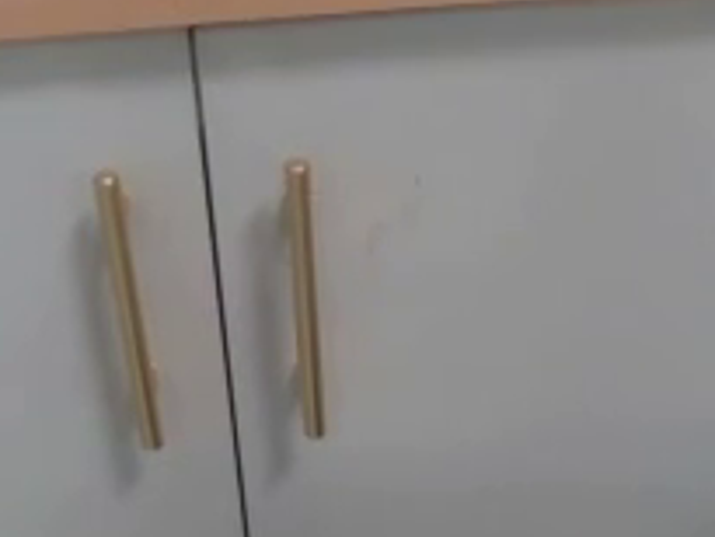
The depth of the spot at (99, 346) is 54 centimetres.
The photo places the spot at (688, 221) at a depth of 56 centimetres.
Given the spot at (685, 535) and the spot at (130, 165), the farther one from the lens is the spot at (685, 535).
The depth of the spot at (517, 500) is 64 centimetres.
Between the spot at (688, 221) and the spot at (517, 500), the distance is 19 centimetres.
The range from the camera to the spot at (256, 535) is 62 centimetres.
